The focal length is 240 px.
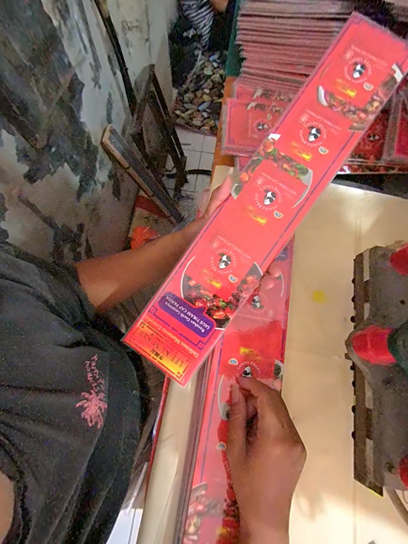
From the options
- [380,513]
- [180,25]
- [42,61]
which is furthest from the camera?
[180,25]

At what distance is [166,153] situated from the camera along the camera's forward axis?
4.208 feet

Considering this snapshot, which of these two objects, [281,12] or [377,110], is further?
[281,12]

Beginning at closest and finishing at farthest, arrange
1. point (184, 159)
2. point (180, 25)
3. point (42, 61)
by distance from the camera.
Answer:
point (42, 61) < point (184, 159) < point (180, 25)

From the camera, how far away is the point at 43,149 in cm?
59.8

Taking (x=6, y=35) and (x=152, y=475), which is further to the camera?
(x=6, y=35)

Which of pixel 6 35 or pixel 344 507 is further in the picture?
pixel 6 35

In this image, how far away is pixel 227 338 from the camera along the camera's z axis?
35.0cm

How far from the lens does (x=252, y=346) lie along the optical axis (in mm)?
348

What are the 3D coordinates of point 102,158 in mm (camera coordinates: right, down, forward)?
(-365, -403, 870)

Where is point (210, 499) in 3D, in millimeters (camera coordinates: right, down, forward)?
(8, 285, 283)

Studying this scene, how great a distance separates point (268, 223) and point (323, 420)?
0.959 ft

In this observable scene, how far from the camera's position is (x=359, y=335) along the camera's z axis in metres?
0.268

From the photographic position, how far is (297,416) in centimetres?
34.1

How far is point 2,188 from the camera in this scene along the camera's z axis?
489 millimetres

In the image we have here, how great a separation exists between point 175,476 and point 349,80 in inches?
23.19

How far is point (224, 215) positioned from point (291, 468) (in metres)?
0.314

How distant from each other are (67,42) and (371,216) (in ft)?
2.730

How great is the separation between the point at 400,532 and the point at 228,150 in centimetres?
61.5

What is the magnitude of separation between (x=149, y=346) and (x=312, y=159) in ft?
1.116

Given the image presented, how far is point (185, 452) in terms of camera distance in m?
0.313

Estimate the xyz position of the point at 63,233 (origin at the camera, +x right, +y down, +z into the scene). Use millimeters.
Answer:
(-418, -111, 707)

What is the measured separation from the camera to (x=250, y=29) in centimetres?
55.5
